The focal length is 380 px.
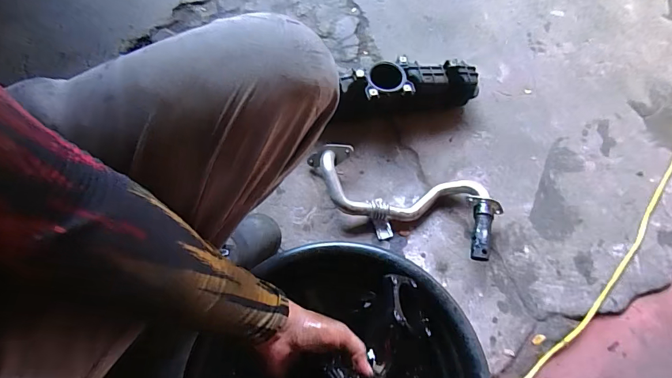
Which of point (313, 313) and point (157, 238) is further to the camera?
point (313, 313)

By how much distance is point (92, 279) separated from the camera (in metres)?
0.288

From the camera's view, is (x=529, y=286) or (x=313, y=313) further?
(x=529, y=286)

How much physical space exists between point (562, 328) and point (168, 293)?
64.1 cm

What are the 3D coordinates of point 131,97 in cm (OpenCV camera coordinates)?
(-17.1, -7.6, 31.7)

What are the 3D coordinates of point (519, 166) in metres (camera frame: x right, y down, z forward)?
(0.372, -0.045, 0.766)

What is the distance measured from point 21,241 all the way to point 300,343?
0.900 feet

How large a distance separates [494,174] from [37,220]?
2.388ft

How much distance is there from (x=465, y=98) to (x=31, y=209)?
2.391ft

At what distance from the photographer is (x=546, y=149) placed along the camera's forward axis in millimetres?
781

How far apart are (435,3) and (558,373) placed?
82.6 cm

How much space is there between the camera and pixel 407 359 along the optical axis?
0.537 meters

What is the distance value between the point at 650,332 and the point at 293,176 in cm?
69.2

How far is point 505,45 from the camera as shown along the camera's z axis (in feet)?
2.929

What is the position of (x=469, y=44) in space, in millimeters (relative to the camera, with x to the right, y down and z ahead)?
(316, -343, 895)

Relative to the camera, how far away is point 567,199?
0.743 meters

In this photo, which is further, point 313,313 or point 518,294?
point 518,294

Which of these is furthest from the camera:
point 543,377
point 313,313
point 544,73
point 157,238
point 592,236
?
point 544,73

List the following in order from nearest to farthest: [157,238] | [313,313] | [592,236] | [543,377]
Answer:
[157,238]
[313,313]
[543,377]
[592,236]

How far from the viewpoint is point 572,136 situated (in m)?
0.795

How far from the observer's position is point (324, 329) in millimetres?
425

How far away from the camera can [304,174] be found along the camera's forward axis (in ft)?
2.430

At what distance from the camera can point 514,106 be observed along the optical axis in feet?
2.717
